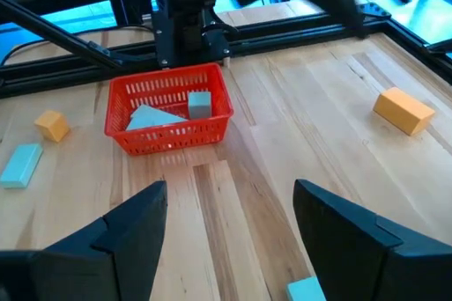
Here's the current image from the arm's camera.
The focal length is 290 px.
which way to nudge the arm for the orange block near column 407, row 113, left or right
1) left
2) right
2
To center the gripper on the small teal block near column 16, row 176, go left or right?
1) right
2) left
2
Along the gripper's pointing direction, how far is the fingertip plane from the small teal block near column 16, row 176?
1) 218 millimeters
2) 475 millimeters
1
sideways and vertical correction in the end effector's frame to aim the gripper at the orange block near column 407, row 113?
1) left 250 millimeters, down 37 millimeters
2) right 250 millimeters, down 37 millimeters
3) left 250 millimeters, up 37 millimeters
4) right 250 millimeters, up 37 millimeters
2
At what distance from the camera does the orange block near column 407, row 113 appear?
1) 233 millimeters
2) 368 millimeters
2
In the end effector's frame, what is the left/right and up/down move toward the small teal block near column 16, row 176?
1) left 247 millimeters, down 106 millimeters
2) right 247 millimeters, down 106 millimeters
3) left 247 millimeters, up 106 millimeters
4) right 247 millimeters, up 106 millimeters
1
